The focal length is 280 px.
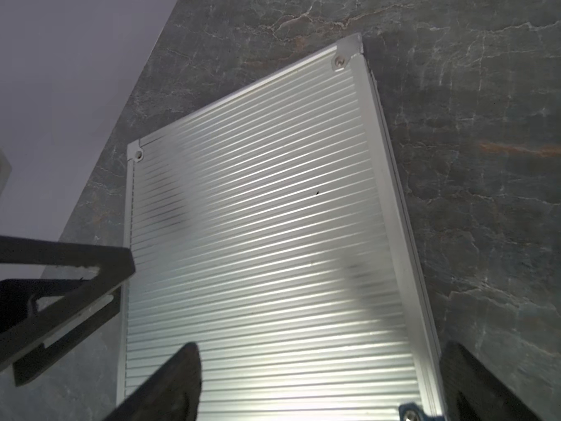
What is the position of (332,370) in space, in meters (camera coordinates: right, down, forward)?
(0.027, 0.073, 0.137)

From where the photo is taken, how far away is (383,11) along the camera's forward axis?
0.735 ft

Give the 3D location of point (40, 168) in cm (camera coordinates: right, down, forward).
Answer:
(-29.9, -5.1, 39.9)

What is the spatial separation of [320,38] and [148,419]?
0.274 meters

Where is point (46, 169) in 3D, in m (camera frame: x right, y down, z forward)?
(-0.296, -0.051, 0.404)

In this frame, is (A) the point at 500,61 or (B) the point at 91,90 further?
(B) the point at 91,90

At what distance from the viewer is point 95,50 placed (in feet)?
1.266

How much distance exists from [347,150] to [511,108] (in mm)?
118

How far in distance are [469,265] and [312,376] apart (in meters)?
0.114

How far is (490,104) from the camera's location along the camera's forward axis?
17.0 cm

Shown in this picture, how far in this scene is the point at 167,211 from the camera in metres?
0.220

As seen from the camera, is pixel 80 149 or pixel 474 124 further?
pixel 80 149

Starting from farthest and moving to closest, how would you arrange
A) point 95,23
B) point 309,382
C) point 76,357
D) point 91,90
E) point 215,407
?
point 91,90
point 95,23
point 76,357
point 215,407
point 309,382

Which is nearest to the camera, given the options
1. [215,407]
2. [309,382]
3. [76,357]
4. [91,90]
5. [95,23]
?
[309,382]

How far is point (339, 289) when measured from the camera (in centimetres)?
14.3

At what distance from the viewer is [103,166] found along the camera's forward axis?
0.388 m

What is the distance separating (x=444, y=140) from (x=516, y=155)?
0.045m

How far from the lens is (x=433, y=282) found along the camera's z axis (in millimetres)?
171

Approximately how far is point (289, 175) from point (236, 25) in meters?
0.229

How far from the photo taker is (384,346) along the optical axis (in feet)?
0.414

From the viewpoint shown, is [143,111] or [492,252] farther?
[143,111]

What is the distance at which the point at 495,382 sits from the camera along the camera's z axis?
0.222 feet

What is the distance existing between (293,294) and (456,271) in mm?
105
